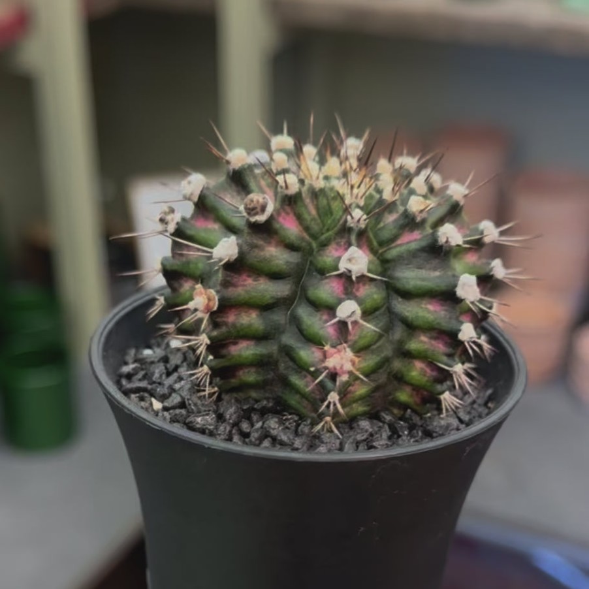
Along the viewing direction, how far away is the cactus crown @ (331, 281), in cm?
About 22.6 cm
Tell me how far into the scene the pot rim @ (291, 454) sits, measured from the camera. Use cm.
About 21.1 cm
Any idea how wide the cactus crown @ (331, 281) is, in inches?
About 2.5 in
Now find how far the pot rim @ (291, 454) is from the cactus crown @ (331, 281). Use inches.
About 1.3 in
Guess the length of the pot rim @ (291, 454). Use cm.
About 7.3 cm
